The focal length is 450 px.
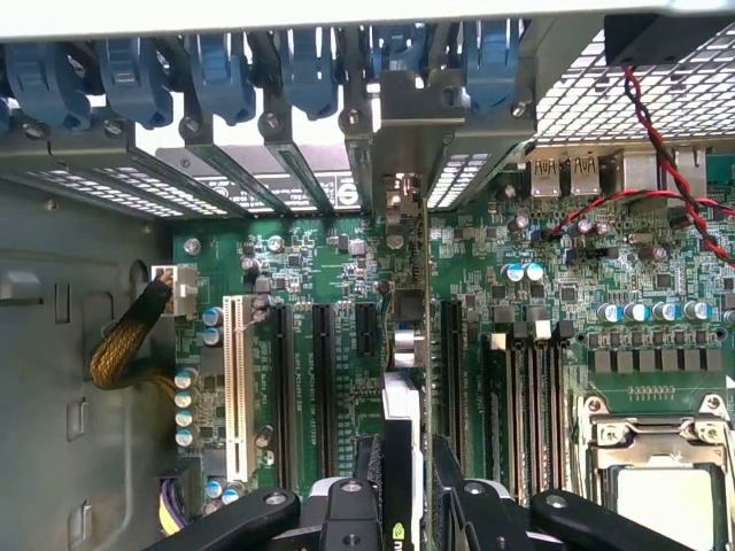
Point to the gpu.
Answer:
(401, 406)

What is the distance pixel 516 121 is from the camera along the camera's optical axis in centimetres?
11.1

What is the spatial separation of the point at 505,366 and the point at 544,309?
35mm

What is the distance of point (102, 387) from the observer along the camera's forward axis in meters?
0.17

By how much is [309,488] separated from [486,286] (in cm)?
13.1

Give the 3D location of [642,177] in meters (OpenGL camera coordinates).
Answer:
(0.117, 0.044, -0.189)

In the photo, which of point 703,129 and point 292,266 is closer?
point 703,129

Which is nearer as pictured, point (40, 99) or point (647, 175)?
point (40, 99)

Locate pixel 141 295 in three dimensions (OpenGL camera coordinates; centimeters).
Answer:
(-8.5, -0.6, -16.9)

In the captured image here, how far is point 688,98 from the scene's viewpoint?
142 mm

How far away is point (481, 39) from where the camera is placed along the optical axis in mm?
95

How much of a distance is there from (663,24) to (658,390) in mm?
188

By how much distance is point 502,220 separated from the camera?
220 mm

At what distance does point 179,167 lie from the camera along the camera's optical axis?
0.14m

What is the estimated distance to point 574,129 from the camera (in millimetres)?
169

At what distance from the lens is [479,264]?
0.22 metres

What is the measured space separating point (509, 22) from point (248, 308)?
16.2 cm

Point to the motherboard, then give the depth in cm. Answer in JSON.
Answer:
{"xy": [302, 269], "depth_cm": 22.3}

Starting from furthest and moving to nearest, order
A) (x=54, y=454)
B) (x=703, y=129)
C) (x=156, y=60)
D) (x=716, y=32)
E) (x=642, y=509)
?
(x=642, y=509)
(x=703, y=129)
(x=54, y=454)
(x=156, y=60)
(x=716, y=32)
